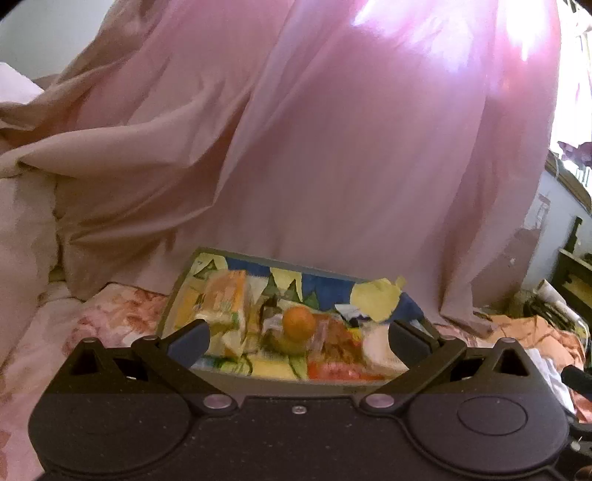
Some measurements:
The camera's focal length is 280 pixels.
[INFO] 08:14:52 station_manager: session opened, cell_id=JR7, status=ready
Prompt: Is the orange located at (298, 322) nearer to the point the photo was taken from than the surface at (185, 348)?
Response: no

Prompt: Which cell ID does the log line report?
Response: JR7

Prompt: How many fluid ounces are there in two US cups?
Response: 16 fluid ounces

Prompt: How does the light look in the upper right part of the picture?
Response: It is very bright there, with washed-out highlights on the fabric and beside it.

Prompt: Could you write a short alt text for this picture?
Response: A black gripper faces a box of mixed food items in front of a draped pink cloth.

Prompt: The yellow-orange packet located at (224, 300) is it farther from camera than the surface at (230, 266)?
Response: no

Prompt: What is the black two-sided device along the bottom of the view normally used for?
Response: Gripping and picking up objects

